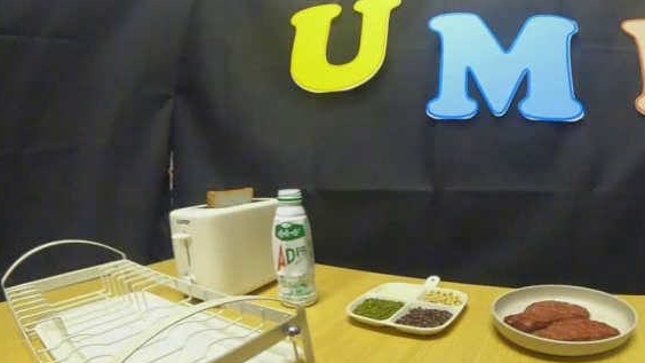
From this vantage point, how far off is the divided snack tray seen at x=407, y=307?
~47.9 centimeters.
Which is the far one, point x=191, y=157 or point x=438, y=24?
Point x=191, y=157.
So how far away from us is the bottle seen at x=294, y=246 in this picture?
~53.7 centimeters.
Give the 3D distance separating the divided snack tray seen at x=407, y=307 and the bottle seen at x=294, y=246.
~18.9 centimeters.
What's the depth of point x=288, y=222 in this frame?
~54.0 centimeters.
